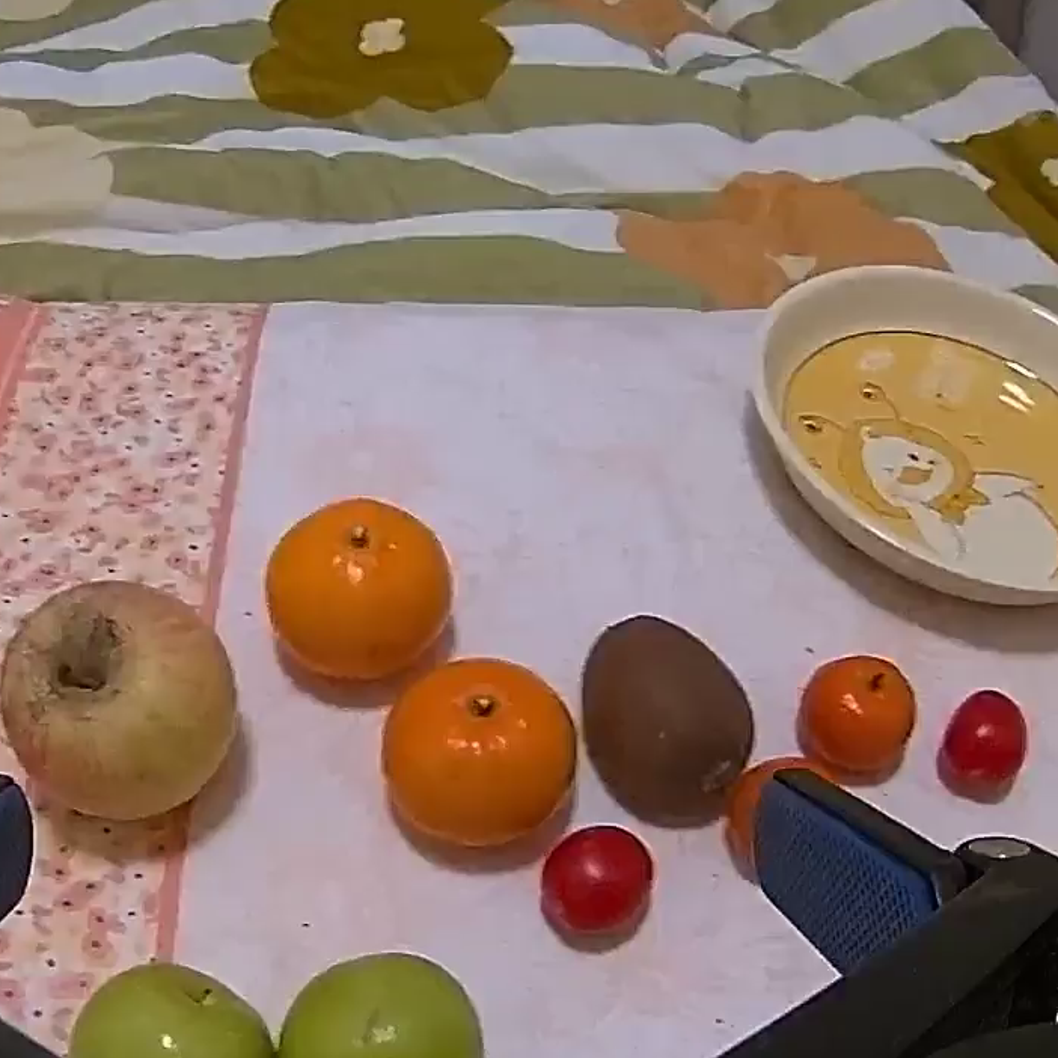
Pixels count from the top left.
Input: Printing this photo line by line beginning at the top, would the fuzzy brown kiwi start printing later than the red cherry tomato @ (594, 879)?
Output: No.
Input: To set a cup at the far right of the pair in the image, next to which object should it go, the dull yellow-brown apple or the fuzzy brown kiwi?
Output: The fuzzy brown kiwi.
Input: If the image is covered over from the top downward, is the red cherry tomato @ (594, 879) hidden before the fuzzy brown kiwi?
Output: No.
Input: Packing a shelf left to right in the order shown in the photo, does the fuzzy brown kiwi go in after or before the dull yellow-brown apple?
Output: After.
